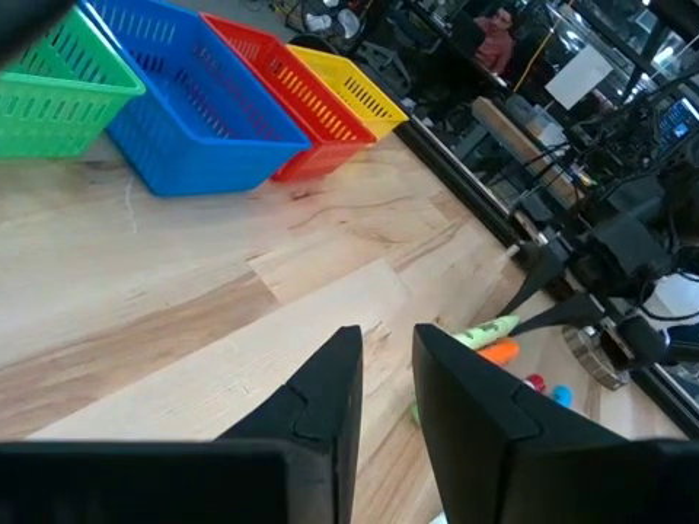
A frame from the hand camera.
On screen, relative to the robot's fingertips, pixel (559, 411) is lower.
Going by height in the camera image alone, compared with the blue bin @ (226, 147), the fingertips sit lower.
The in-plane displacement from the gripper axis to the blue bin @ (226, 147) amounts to 0.08 m left and 0.03 m up.
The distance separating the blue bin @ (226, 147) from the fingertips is 0.20 m.
